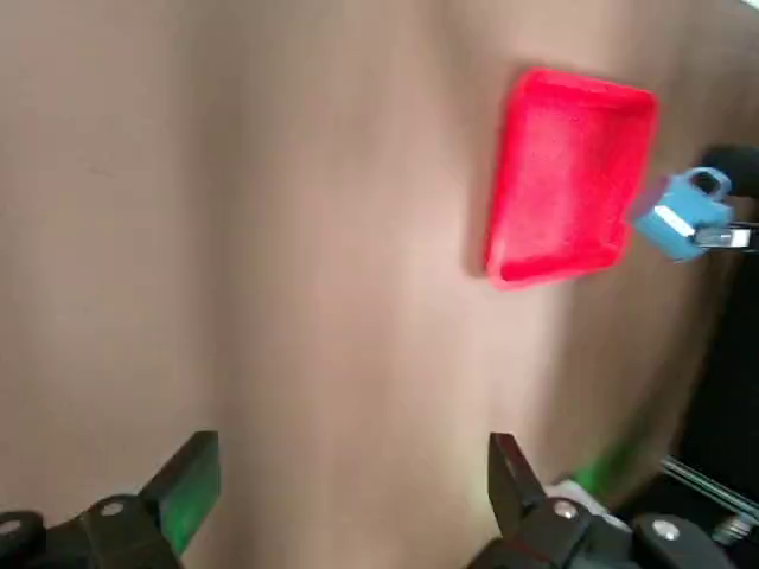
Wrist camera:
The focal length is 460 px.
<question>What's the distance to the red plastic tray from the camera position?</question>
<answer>0.641 m</answer>
